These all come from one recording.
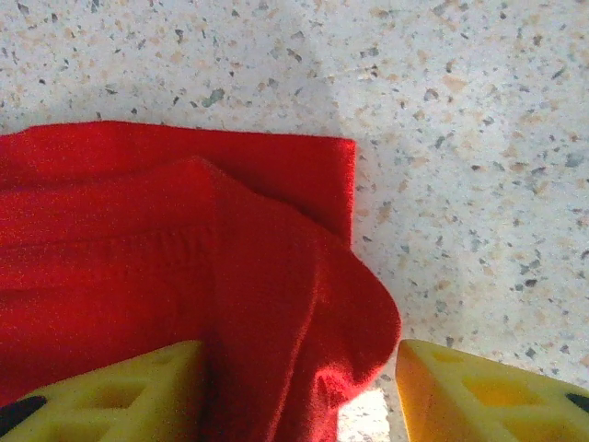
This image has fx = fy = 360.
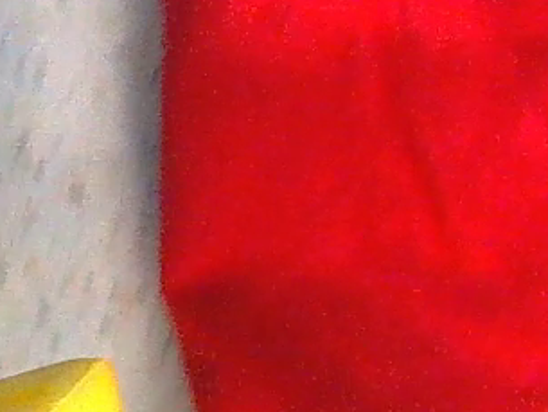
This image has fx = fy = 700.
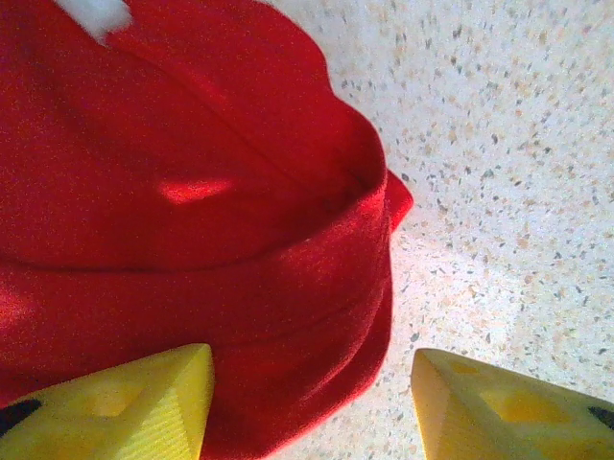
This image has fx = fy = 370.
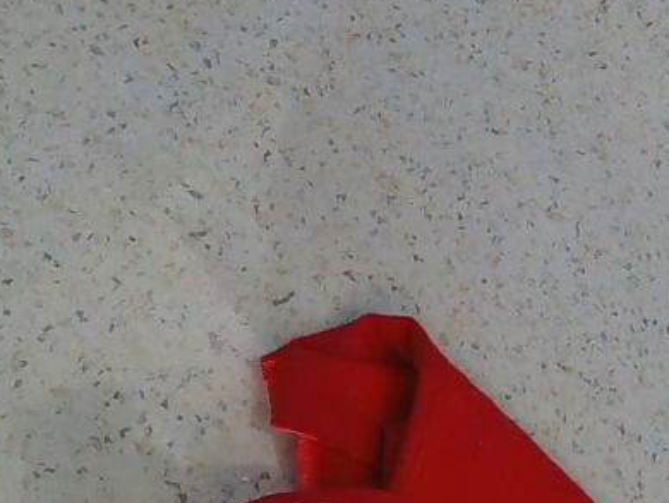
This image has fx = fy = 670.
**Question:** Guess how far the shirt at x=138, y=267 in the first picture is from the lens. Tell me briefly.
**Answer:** That's 105 mm.

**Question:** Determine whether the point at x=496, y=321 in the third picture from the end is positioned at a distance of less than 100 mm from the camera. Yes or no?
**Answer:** no

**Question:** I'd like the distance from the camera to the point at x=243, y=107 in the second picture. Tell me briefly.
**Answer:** Roughly 133 mm.

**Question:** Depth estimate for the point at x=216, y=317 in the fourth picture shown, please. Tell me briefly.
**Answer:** Roughly 199 mm.

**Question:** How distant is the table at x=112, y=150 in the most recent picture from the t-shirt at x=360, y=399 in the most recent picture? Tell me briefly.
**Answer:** Estimated: 107 mm.

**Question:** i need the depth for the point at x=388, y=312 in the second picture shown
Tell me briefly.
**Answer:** Roughly 145 mm from the viewpoint.

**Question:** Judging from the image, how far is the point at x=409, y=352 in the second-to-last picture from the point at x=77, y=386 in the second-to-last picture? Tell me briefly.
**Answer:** About 120 mm, straight-line.

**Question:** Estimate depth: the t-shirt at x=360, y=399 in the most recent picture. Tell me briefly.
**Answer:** 207 mm.

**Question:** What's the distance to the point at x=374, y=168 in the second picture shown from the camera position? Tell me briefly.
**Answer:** 143 mm, roughly.

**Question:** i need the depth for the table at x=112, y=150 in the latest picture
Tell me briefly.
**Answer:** I'd estimate 200 mm.

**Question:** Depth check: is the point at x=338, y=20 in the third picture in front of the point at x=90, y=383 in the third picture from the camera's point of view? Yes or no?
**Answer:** no

